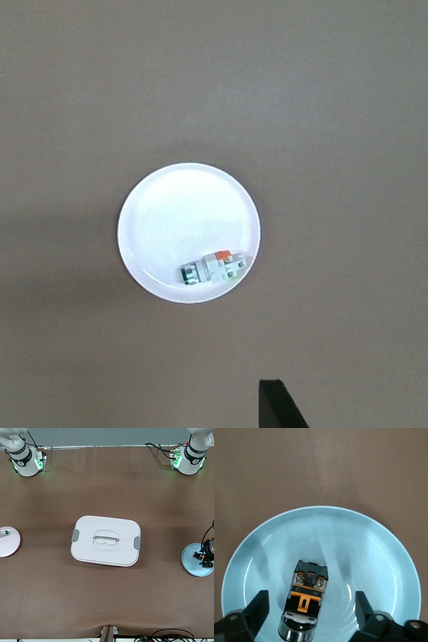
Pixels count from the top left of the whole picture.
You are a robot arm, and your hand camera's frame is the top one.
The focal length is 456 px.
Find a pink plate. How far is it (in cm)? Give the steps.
Pixel: (170, 217)
Edges: (117, 233), (260, 233)
Span in pixels = 260 - 117 = 143 px
Physical span ≈ 18.7 cm
Depth = focal length × physical span / span in pixels = 456 × 18.7 / 143 = 59.6 cm
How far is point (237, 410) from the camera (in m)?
0.640
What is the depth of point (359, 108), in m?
0.574
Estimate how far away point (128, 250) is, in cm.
60.2
